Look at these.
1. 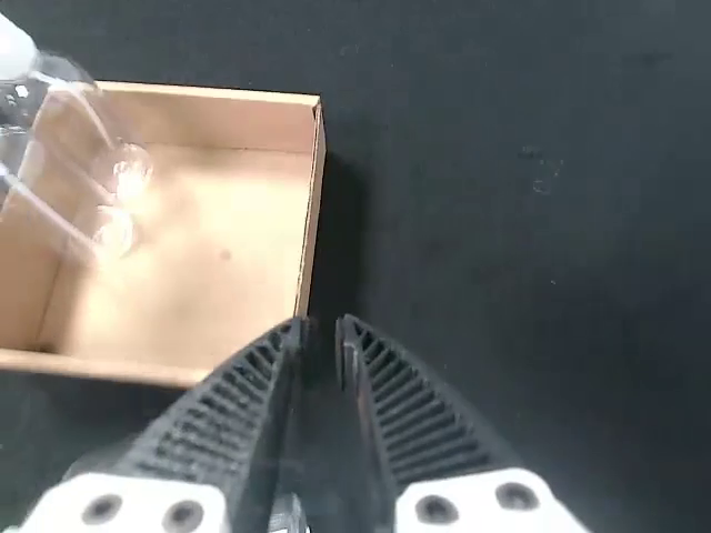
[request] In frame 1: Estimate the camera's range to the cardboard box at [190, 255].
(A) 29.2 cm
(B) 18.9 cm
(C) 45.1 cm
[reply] A
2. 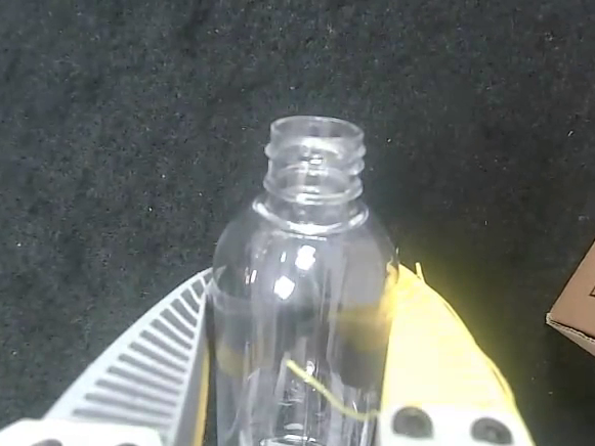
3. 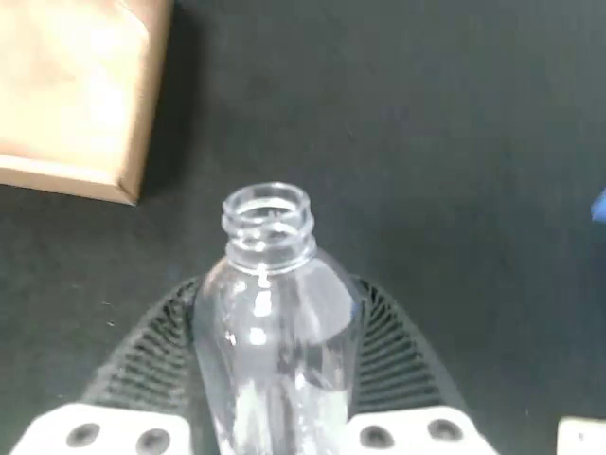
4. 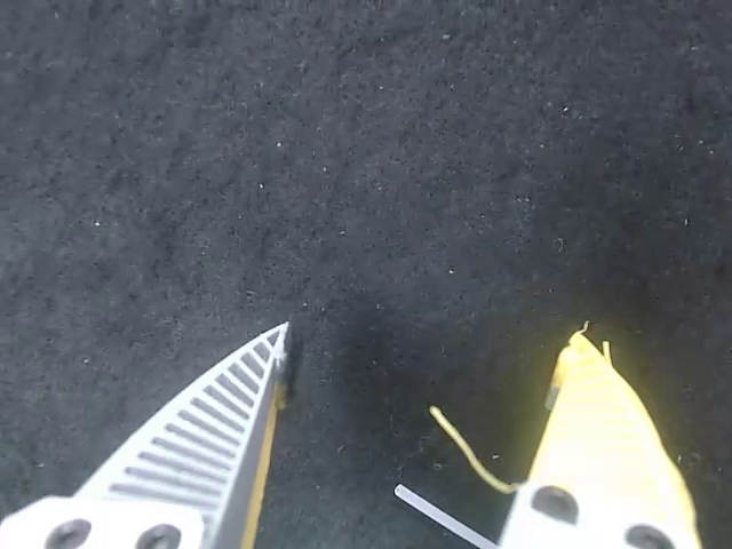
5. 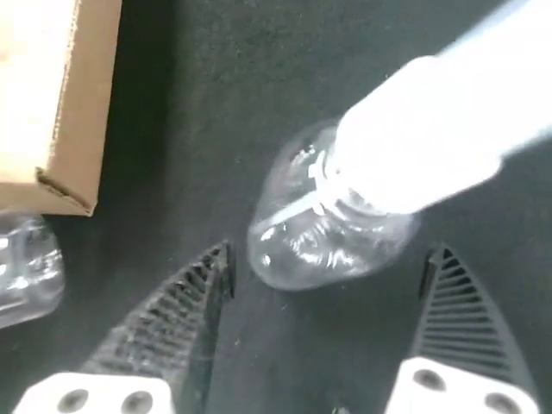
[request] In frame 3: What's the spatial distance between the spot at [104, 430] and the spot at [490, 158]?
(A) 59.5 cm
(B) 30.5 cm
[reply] B
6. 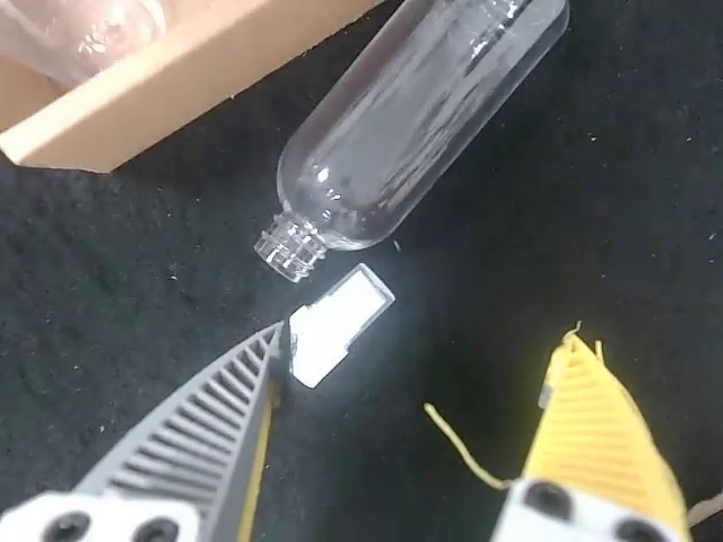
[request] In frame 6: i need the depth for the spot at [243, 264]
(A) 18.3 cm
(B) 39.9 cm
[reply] A
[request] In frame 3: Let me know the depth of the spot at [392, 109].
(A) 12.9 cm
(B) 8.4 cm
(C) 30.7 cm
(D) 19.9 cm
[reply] C
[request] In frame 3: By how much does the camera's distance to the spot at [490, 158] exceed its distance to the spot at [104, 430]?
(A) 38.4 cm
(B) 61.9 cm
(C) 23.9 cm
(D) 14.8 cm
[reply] C
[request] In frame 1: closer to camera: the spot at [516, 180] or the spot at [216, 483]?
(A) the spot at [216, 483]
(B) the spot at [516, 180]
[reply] A
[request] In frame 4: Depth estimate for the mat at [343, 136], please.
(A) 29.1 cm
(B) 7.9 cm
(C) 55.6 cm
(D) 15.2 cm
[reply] D
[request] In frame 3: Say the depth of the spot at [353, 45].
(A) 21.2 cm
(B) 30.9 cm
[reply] B
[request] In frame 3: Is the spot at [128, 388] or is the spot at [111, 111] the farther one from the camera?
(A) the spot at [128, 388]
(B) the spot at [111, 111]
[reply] B
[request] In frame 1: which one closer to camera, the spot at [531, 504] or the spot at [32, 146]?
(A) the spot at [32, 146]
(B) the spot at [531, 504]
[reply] B
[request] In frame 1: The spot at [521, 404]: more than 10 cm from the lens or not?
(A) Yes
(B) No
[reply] A
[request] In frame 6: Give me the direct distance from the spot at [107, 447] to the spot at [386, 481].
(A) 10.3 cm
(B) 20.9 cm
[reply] A
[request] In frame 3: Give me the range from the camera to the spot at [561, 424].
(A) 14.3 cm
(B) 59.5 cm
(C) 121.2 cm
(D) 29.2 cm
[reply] D
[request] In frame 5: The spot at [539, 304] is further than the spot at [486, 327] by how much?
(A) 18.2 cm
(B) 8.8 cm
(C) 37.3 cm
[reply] B
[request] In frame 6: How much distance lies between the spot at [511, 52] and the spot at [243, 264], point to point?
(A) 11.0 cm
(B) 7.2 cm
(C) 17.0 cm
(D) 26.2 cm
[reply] A
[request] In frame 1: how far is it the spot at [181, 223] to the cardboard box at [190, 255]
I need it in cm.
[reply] 2.1 cm
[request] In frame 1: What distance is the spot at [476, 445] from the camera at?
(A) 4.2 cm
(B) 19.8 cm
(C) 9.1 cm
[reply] C
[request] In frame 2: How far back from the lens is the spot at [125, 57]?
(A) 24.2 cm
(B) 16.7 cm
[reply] B
